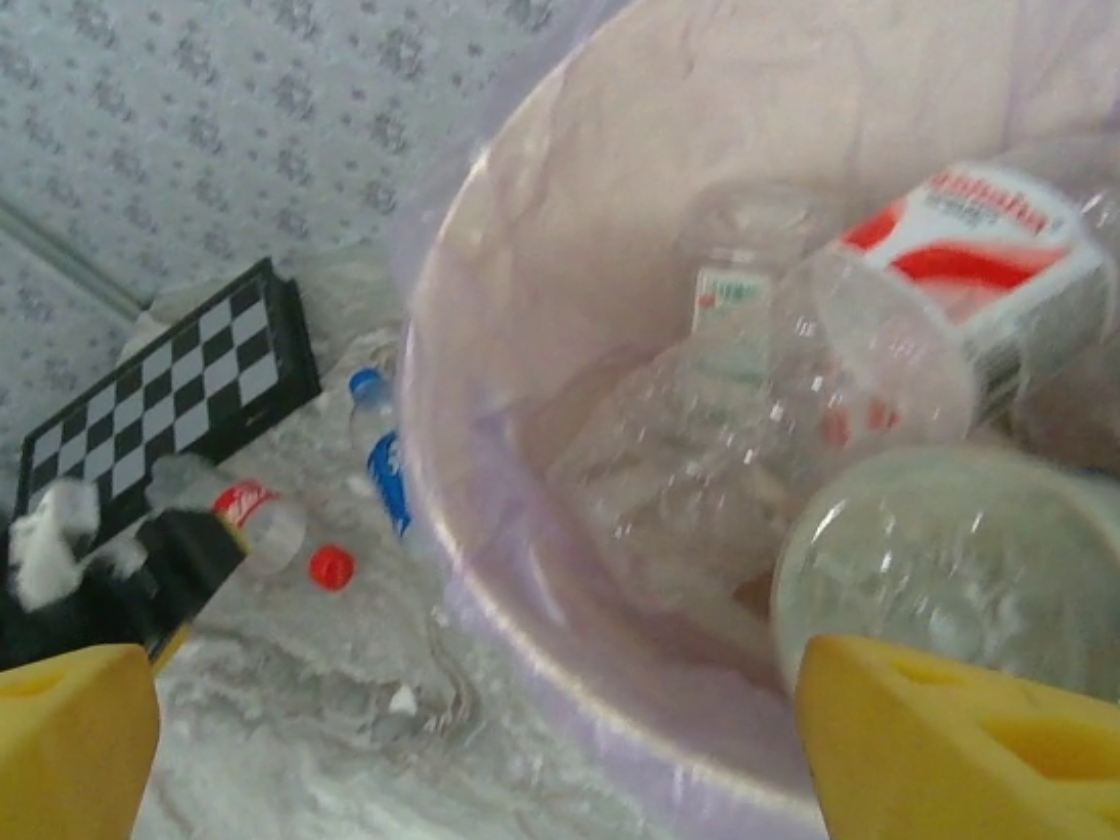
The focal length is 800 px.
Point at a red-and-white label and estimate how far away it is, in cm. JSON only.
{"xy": [986, 238], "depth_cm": 21.3}
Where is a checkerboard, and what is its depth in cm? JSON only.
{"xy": [231, 370], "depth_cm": 74.5}
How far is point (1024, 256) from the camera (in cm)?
20.7
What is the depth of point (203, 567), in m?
0.458
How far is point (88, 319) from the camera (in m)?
0.988
